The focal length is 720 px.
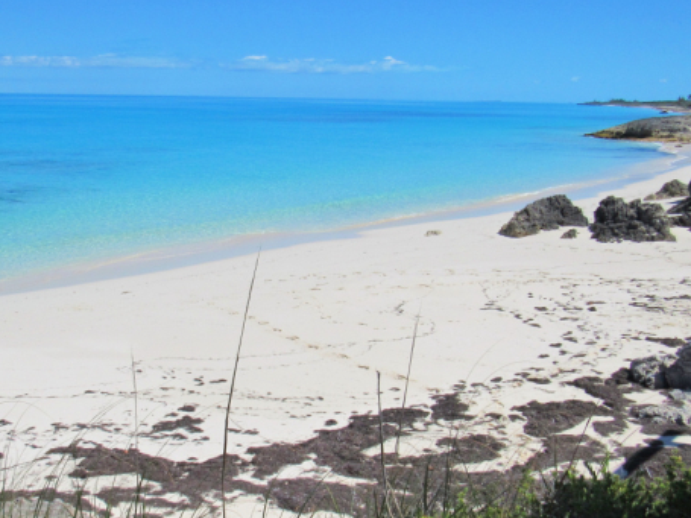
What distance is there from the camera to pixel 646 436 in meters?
4.94

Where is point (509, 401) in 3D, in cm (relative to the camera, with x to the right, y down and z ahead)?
(124, 110, 558)

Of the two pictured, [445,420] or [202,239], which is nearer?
[445,420]

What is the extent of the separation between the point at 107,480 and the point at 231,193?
1657 cm

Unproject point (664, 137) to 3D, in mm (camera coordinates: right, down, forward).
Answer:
(19878, -7515, 47984)

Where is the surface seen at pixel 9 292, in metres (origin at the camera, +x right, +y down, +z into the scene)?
(-4.73, 0.47, 9.75)

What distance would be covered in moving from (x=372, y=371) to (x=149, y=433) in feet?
6.99

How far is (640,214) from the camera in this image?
13.5m

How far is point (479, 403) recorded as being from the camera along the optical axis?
5564mm

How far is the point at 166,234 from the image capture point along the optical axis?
1451cm

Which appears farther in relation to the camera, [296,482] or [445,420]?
[445,420]

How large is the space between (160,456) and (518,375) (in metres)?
3.09

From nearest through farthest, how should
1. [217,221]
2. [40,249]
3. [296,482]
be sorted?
1. [296,482]
2. [40,249]
3. [217,221]

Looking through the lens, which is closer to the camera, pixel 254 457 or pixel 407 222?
pixel 254 457

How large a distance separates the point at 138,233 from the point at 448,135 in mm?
41813

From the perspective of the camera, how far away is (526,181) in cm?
2529

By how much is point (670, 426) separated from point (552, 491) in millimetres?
2201

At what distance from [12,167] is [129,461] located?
25.5 meters

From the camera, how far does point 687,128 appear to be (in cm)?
5201

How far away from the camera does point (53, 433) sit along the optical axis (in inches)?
192

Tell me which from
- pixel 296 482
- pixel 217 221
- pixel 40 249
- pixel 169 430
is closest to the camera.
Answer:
pixel 296 482

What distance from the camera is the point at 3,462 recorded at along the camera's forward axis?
4.27 metres

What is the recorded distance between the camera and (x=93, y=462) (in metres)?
4.40
